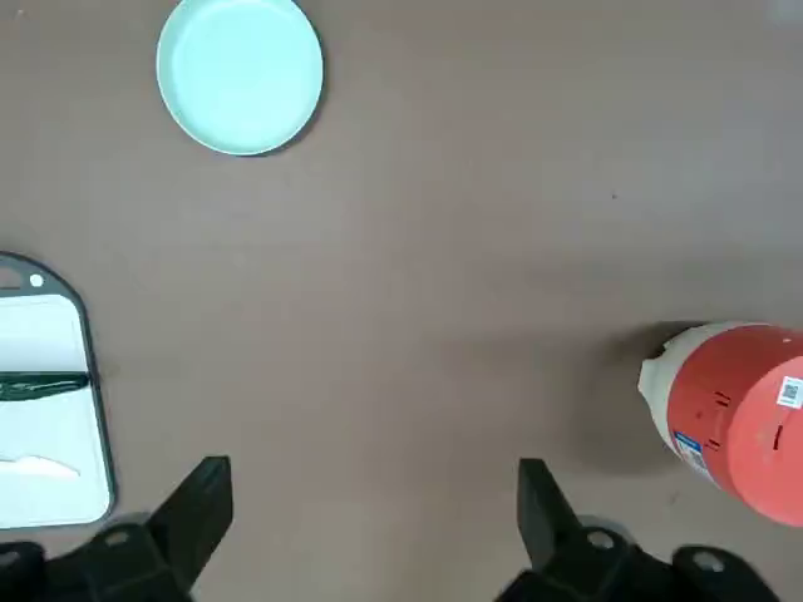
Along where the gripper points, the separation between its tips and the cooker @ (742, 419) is 27 cm.
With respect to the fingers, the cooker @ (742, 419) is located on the right.
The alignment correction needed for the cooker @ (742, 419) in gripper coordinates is 30 cm to the right and 8 cm down.
